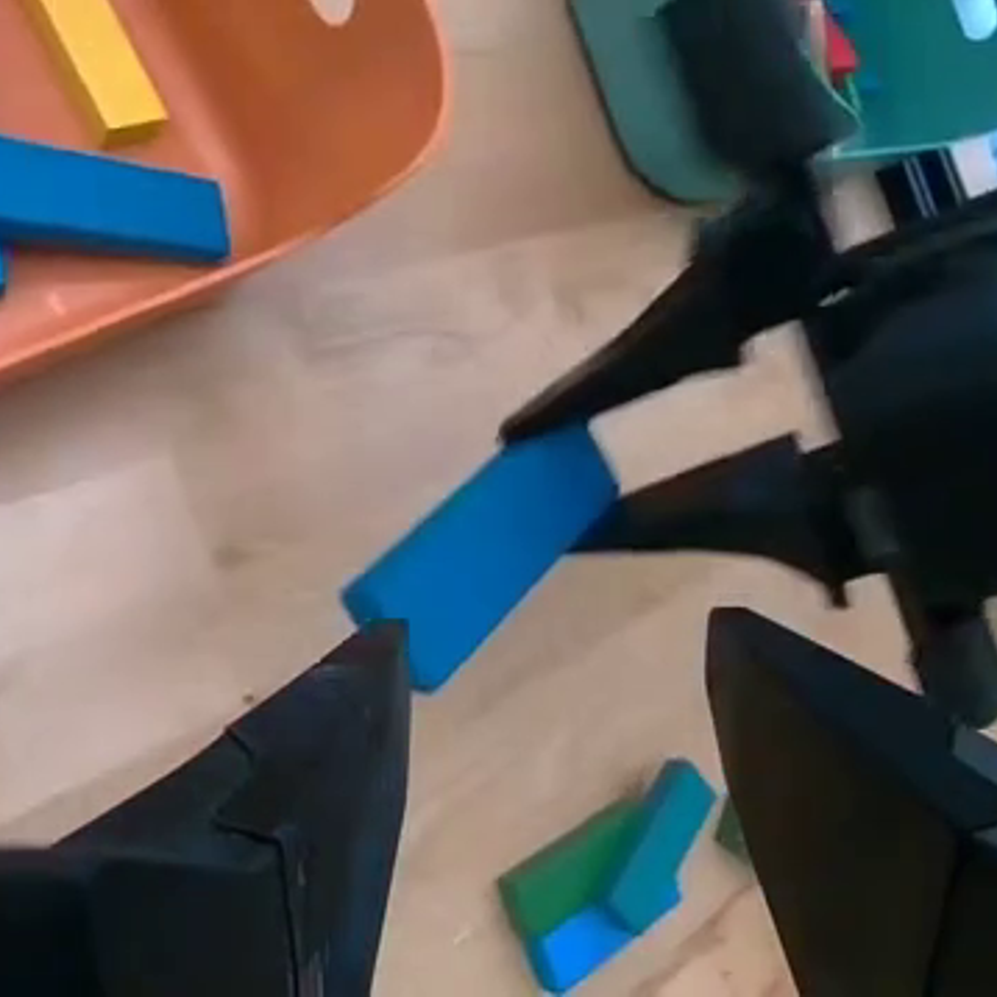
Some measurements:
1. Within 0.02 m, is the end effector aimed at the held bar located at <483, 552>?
No.
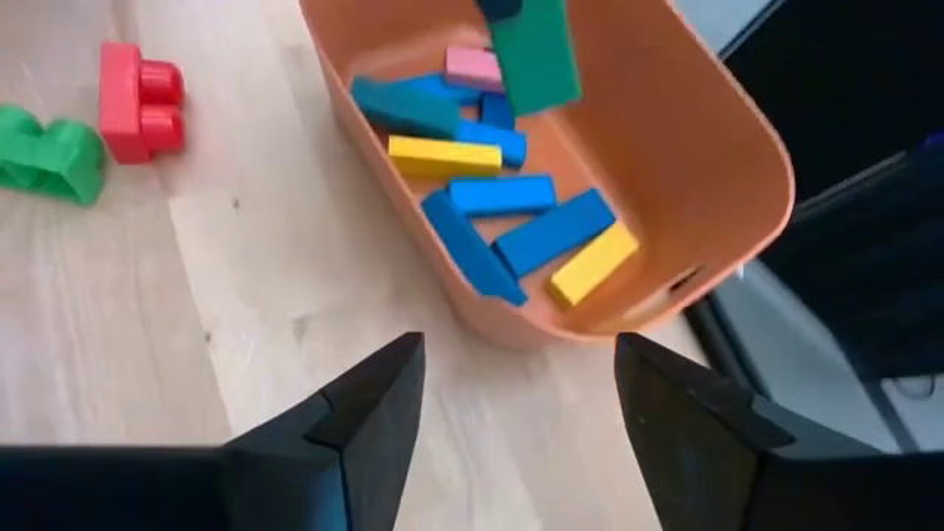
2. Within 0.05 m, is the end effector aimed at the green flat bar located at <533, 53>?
No.
